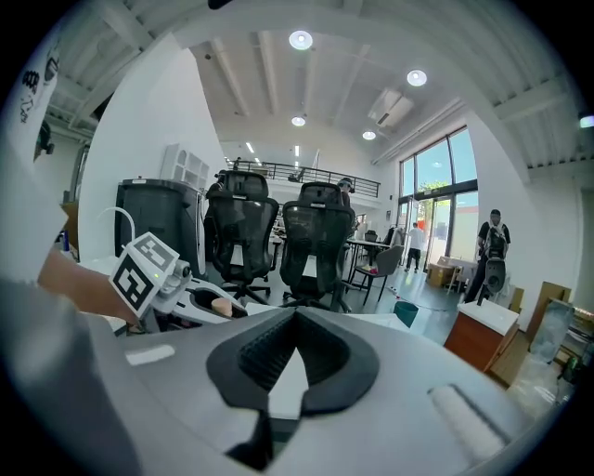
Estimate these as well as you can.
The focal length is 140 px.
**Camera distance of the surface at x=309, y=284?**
98.8 cm

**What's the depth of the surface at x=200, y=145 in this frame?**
209.1 cm

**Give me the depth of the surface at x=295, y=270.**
107.2 cm

